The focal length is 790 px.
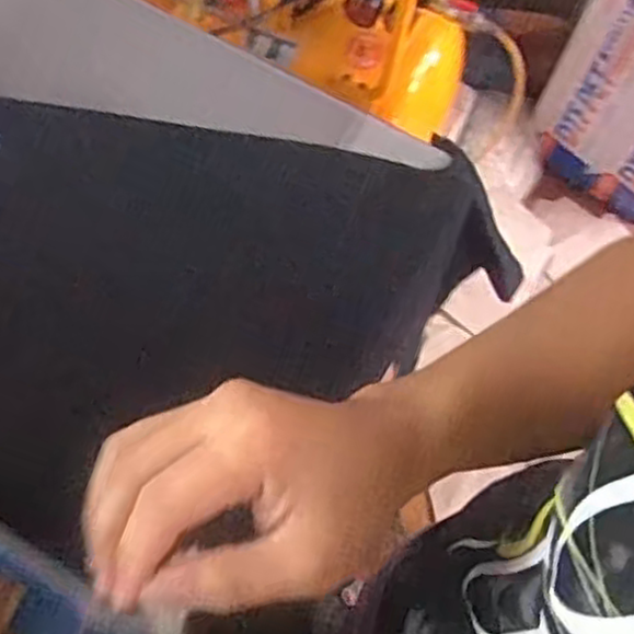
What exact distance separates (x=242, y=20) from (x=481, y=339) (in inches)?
36.15

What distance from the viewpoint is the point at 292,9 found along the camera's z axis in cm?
117.8

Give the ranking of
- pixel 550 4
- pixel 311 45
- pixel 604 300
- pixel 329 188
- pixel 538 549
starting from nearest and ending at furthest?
pixel 538 549, pixel 604 300, pixel 329 188, pixel 311 45, pixel 550 4

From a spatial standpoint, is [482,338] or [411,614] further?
[411,614]

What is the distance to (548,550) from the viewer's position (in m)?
0.313

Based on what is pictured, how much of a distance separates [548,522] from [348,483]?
8.8cm

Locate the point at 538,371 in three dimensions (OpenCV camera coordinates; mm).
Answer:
(109, 27, 387)

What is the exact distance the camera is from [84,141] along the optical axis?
656 millimetres

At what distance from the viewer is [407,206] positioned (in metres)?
0.650

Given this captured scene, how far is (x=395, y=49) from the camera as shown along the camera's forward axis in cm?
114.2

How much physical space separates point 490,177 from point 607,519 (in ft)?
4.738

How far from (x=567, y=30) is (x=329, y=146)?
1537 mm

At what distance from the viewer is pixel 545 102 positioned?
162.1cm

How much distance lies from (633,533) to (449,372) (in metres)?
0.133

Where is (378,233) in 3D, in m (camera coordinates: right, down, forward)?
(0.051, -0.068, 0.652)

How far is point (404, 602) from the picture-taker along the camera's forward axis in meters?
0.501

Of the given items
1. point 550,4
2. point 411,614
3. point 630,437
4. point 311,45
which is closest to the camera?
point 630,437

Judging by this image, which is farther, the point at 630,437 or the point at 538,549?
the point at 538,549

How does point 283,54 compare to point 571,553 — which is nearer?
point 571,553

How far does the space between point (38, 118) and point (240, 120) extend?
0.164 meters

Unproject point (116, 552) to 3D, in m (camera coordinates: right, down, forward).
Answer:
(-0.074, 0.087, 0.292)

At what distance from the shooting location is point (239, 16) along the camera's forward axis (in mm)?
1184

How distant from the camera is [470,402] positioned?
36.0cm
